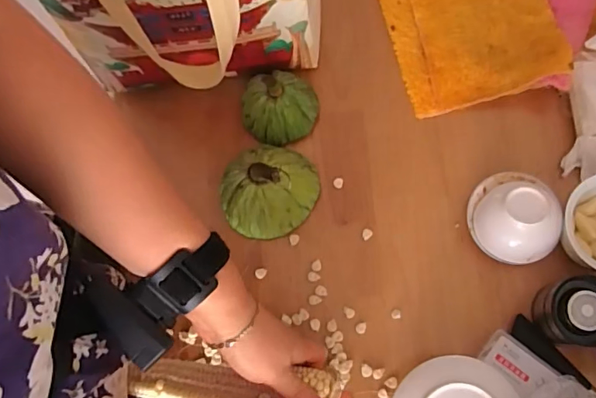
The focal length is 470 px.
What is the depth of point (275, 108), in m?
0.483
